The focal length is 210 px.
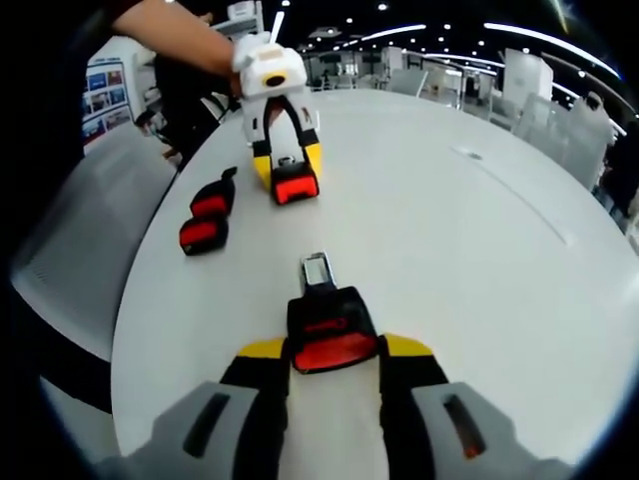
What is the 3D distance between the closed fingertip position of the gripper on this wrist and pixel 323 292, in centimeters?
3.5

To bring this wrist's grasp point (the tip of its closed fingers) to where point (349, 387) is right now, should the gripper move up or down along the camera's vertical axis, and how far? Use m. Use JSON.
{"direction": "down", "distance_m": 0.024}

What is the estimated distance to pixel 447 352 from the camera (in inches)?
4.36

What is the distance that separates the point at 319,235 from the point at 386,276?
0.244 ft

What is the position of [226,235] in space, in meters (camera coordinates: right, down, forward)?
(-0.104, -0.010, 0.200)

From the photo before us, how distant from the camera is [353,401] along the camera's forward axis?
3.90 inches

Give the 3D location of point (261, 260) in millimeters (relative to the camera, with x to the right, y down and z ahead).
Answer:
(-59, 14, 183)

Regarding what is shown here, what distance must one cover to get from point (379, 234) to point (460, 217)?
4.02 inches

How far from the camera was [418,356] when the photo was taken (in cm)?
7.7

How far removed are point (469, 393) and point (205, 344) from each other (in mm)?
165

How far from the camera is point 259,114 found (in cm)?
21.3

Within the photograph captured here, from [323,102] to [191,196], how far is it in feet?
2.63

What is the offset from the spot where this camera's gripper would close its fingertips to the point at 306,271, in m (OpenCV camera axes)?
(-0.020, -0.042, 0.035)

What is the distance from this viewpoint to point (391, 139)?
1.231ft

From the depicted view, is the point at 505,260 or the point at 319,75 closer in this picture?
the point at 505,260

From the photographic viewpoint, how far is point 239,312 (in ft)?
0.48

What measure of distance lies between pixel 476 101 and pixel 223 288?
6702mm

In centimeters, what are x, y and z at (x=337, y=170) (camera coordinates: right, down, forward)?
(1.5, -10.6, 28.7)

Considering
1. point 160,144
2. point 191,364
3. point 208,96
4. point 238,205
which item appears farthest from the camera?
point 160,144

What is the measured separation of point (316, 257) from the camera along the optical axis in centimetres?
17.3

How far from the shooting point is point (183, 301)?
0.16 m

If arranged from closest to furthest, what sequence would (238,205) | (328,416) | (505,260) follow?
1. (328,416)
2. (505,260)
3. (238,205)

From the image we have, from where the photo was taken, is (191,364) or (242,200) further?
(242,200)

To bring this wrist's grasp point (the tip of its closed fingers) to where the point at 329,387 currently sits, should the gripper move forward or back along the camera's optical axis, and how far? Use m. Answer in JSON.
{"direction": "back", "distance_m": 0.019}

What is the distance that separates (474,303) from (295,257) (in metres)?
0.16

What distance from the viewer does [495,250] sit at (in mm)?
163

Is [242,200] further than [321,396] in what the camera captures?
Yes
